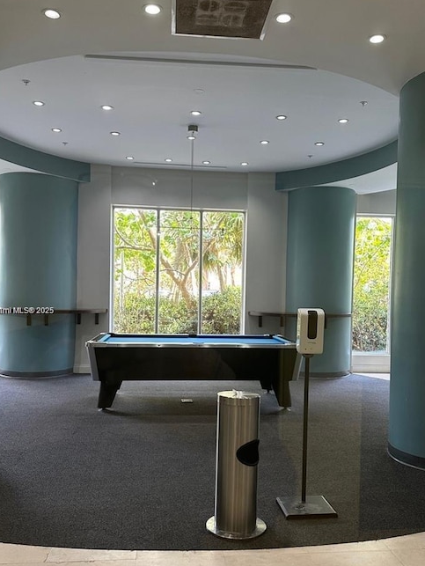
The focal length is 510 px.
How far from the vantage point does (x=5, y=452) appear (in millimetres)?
4253

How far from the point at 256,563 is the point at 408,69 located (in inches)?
147

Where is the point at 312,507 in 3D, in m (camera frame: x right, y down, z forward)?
(0.65, 1.45, 3.22)

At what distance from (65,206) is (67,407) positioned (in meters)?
3.60

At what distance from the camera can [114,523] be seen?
3007 millimetres

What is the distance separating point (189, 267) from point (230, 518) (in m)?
2.68

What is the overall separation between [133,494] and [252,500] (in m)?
0.99

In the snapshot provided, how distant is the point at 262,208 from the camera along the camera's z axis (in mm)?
4777

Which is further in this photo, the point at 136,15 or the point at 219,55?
the point at 219,55

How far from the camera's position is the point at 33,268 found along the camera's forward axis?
7823mm

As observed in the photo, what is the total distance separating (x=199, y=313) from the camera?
5.02 meters

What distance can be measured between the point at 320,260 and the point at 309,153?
1.52 metres

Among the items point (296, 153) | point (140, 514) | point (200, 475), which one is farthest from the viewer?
point (296, 153)

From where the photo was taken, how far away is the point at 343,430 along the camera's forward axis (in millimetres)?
4765

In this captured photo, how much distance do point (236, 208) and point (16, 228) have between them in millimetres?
4110

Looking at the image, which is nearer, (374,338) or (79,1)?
(79,1)

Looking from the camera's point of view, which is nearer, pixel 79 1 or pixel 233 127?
pixel 79 1

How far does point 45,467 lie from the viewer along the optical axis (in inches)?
156

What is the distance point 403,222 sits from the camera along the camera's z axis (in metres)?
4.31

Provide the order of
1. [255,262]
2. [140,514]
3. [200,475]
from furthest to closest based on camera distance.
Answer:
[255,262]
[200,475]
[140,514]

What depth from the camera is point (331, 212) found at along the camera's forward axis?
464 cm

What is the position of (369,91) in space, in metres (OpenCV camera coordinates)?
(1.52, -1.84, 5.04)

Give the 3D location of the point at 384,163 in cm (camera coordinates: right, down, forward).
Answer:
(178, -123, 533)
